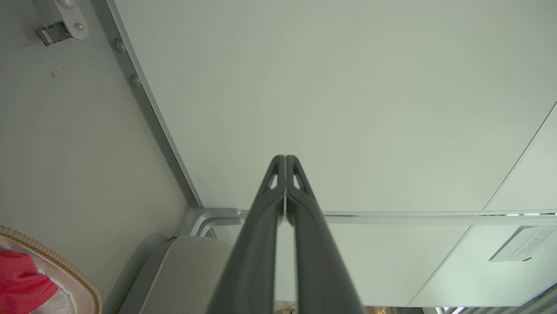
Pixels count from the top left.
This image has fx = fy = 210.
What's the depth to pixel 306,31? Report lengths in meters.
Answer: Around 0.481 meters.
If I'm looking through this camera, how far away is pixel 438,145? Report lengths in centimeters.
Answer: Around 61.2 centimeters.
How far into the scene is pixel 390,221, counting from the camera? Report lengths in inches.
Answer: Around 32.7 inches.
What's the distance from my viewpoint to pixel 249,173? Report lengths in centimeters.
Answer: Around 76.2 centimeters.
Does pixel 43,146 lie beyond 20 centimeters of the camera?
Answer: Yes.
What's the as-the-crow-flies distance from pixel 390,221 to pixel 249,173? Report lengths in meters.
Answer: Around 0.589 meters.
